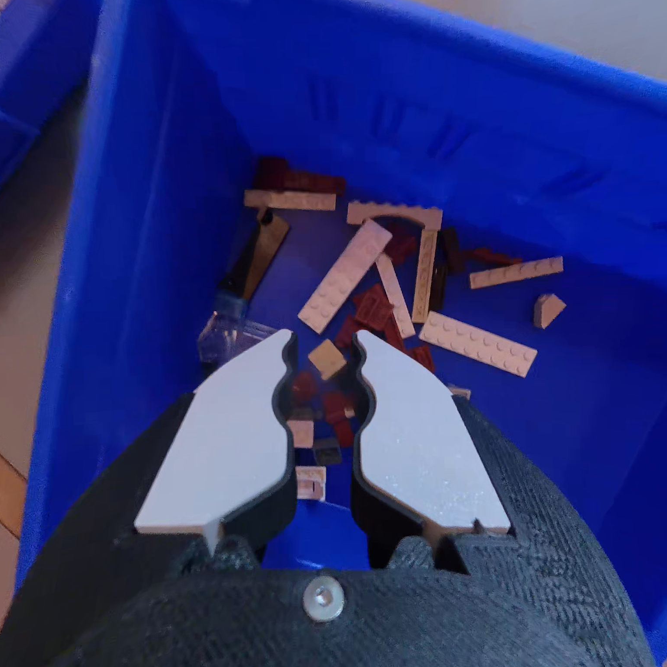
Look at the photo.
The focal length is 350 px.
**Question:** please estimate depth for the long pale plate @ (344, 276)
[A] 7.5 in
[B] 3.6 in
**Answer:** [A] 7.5 in

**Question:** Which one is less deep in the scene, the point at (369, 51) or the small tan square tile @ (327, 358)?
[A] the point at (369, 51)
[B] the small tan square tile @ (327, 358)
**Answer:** [A] the point at (369, 51)

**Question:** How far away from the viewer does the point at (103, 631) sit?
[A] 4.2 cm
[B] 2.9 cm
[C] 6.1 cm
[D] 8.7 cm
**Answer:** [A] 4.2 cm

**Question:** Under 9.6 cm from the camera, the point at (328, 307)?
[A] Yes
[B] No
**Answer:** [B] No

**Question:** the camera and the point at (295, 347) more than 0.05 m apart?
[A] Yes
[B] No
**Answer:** [A] Yes

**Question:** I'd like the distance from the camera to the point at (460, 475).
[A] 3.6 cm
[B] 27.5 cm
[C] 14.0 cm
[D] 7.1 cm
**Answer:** [D] 7.1 cm

